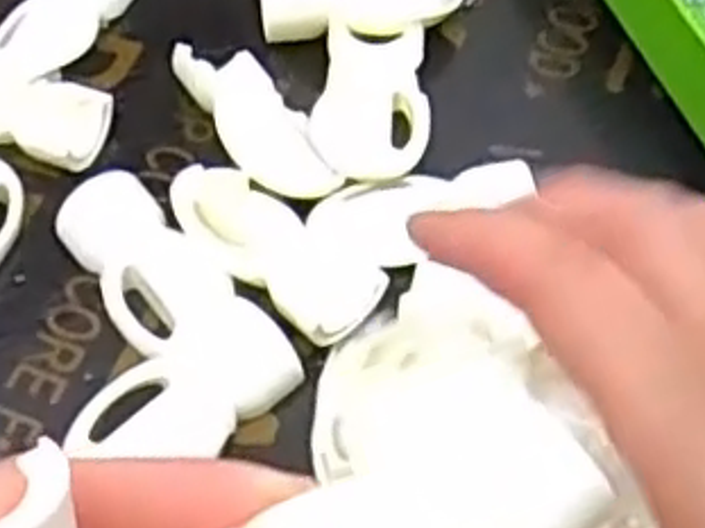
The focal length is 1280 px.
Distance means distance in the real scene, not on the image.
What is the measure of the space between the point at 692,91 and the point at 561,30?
6.1cm

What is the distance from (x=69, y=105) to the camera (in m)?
0.396

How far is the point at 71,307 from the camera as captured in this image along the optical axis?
36.7 cm

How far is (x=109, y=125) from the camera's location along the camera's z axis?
0.399 metres

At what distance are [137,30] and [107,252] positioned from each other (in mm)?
100

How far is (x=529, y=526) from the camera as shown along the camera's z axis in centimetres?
16.3

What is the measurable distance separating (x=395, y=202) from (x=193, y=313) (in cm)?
7.1

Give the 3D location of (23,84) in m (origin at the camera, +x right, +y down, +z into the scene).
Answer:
(-0.105, -0.057, 0.401)

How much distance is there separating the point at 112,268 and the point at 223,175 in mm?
43

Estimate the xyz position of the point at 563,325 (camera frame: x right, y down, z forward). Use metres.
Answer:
(0.038, 0.011, 0.241)

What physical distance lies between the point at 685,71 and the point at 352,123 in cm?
9.8

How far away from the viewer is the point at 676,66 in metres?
0.391

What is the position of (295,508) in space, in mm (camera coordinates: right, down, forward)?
(-7, 31, 164)

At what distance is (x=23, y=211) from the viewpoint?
15.01 inches

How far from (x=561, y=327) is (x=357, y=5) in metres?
0.209

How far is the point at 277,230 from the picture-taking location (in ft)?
1.224

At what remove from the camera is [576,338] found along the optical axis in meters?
0.239

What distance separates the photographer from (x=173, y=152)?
0.400 m
